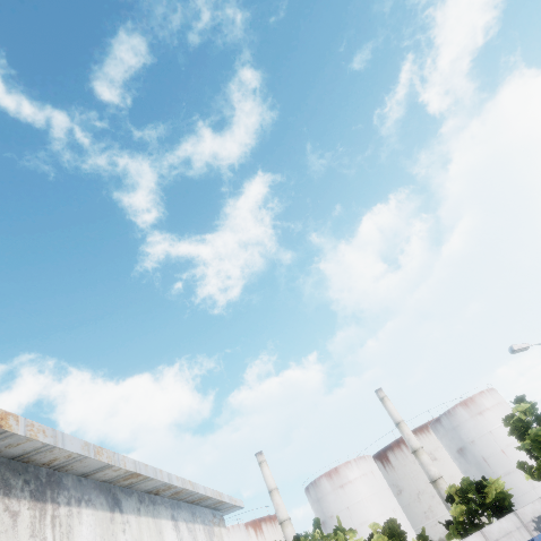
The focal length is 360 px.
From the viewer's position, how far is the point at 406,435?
56604 mm

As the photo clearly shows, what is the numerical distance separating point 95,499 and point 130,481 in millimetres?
626

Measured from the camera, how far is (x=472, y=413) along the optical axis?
56.1m

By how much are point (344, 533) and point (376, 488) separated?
89.8 feet

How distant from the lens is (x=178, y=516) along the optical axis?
5.92 metres

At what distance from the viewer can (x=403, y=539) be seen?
2901 cm

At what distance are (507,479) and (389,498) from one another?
1718 cm

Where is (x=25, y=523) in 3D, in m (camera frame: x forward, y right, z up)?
(3.13, -2.24, -2.34)

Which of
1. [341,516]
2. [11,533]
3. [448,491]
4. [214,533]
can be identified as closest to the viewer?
[11,533]

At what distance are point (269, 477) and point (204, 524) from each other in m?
59.4

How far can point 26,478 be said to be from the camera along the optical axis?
3404 millimetres

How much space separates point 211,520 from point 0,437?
19.0 ft

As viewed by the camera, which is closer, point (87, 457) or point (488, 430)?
point (87, 457)

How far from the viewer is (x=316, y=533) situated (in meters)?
31.6

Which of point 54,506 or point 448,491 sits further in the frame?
point 448,491

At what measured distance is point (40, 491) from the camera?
3470 mm

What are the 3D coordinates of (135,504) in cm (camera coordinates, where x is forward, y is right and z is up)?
(491, -194, -339)

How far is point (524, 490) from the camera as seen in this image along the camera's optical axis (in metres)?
48.5

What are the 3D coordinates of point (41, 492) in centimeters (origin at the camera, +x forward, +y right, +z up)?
(347, -231, -227)

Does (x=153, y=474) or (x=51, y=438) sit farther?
(x=153, y=474)

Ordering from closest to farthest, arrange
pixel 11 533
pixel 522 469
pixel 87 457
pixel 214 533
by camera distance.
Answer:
1. pixel 11 533
2. pixel 87 457
3. pixel 214 533
4. pixel 522 469

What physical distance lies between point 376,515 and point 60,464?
6067cm

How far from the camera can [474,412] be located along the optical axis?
184 ft
